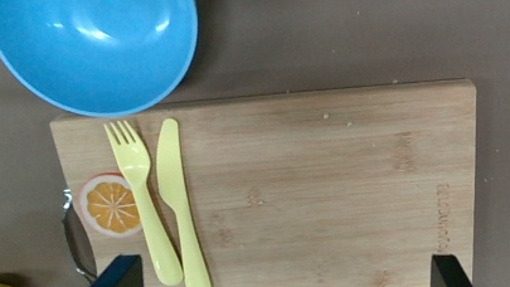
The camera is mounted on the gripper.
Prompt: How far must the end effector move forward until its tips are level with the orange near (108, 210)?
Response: 225 mm

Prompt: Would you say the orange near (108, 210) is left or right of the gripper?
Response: left

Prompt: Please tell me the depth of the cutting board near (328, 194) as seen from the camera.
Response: 396 mm

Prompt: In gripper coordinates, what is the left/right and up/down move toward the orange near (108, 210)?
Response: left 161 mm; down 63 mm

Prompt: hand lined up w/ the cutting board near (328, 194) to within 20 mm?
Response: no

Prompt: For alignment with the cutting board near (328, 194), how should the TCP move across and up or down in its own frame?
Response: right 17 mm; down 50 mm

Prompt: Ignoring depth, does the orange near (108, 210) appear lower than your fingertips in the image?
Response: no

